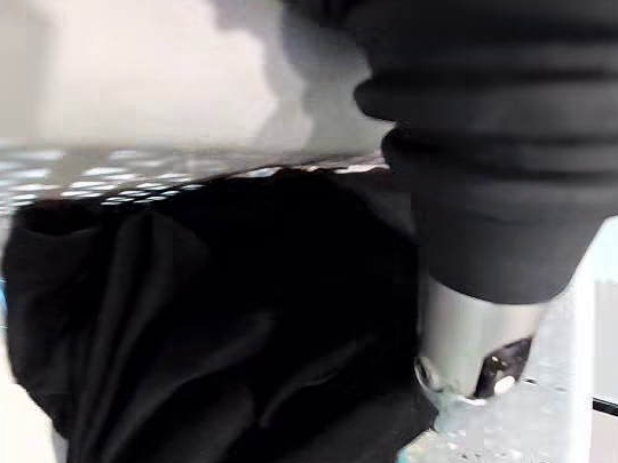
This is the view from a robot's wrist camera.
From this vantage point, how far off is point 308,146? Roughly 7.9cm
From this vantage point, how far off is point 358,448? Roughly 9.4cm
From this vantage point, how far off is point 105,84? Roughly 6.4cm
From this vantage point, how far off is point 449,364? Roughly 8.4cm
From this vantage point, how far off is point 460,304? Roughly 7.2cm
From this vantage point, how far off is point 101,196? Roughly 10.5cm
